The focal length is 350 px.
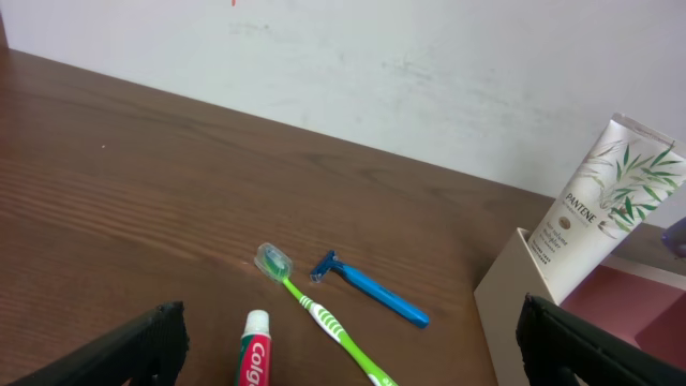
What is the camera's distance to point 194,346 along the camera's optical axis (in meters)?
0.25

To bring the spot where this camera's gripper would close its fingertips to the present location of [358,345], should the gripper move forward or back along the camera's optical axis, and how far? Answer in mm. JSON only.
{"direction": "forward", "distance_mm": 187}

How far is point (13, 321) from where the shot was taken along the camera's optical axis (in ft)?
0.75

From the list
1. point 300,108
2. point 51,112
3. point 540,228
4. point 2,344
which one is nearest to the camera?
point 2,344

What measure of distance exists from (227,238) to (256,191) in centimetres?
9.2

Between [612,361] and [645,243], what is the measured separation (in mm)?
718

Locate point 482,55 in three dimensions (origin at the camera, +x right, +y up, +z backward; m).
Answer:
(0.211, 0.215, -0.534)

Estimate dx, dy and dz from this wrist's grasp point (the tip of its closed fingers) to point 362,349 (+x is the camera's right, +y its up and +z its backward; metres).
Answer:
(0.014, -0.092, -0.186)

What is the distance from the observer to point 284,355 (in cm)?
25.9

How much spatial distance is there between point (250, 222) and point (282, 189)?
0.08 m

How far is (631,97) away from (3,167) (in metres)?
0.84

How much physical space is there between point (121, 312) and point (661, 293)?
1.580ft

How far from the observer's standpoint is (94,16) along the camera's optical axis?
53.5 centimetres

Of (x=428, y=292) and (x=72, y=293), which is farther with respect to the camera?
(x=428, y=292)

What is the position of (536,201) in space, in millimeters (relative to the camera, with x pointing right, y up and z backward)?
(344, -12, -627)

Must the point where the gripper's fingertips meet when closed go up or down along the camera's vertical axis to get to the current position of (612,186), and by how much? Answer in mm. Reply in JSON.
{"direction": "up", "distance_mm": 40}

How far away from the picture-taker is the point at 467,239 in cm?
46.0

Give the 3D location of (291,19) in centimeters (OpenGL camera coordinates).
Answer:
(-8.3, 26.3, -52.2)

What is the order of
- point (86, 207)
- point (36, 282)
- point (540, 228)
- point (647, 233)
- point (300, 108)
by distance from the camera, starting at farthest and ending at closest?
point (647, 233) → point (300, 108) → point (86, 207) → point (540, 228) → point (36, 282)

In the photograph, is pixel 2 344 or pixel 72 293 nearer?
pixel 2 344

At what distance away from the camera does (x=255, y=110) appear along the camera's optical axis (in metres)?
0.60

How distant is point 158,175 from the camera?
39.8cm

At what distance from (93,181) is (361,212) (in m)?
0.30

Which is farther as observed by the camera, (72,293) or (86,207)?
(86,207)

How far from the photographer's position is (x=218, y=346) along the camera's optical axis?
0.25 m

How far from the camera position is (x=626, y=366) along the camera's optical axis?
60 mm

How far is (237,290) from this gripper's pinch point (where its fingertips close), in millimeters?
226
